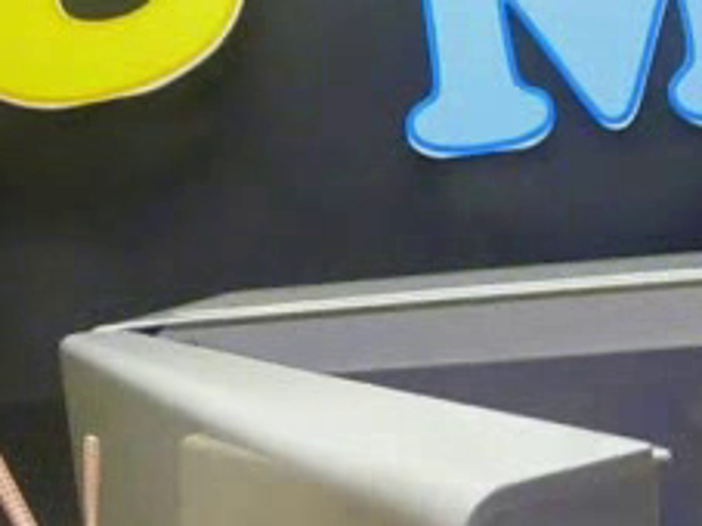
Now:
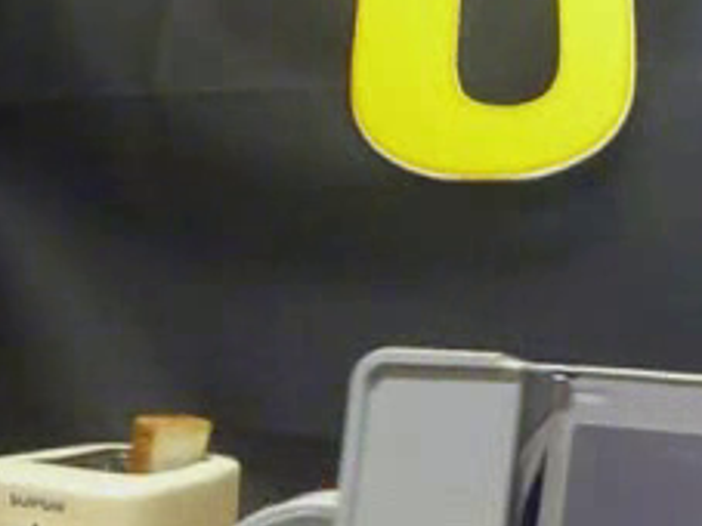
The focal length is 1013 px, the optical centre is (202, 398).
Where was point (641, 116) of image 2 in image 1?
[259, 4]
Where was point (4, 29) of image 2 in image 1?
out of view
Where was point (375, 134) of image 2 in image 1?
out of view
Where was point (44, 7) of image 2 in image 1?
out of view
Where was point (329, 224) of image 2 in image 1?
out of view
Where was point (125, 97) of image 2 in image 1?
out of view
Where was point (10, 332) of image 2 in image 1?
out of view
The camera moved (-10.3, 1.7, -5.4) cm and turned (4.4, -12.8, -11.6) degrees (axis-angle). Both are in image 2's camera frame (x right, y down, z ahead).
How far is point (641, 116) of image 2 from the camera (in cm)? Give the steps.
Same point in image 1: (259, 4)
Lens distortion: too large to triangulate
Depth by eye ~ 75.4 cm
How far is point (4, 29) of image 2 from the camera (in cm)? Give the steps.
Same point in image 1: out of view, so can't triangulate
Depth by eye ~ 106.8 cm
